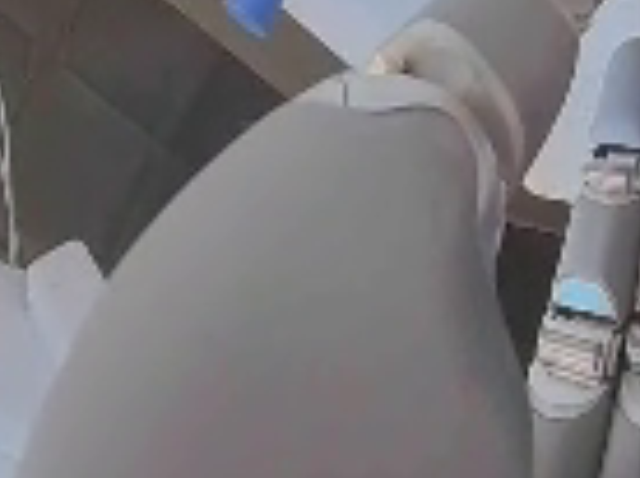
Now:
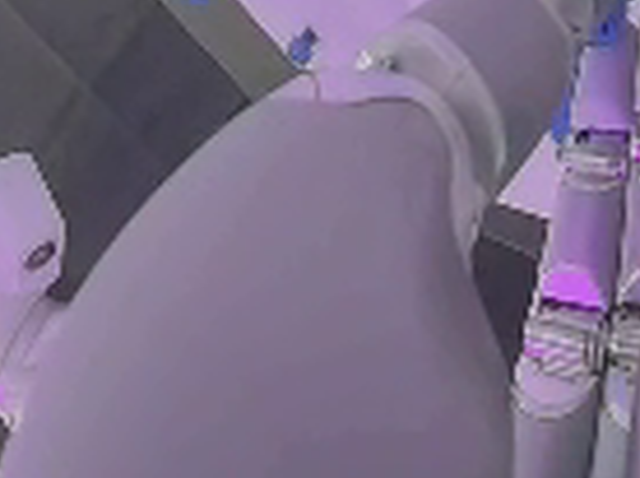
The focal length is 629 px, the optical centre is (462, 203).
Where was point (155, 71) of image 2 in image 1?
[230, 122]
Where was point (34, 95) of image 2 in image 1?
[108, 165]
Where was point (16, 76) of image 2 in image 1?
[89, 148]
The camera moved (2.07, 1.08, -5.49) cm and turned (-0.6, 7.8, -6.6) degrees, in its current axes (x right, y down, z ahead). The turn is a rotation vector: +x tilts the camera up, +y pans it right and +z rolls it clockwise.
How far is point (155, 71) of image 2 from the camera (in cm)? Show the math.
Match in image 1: (230, 122)
Lens distortion: too large to triangulate
Depth by eye ≈ 112.4 cm
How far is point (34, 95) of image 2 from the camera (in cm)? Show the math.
Match in image 1: (108, 165)
Lens distortion: too large to triangulate
Depth by eye ≈ 107.2 cm
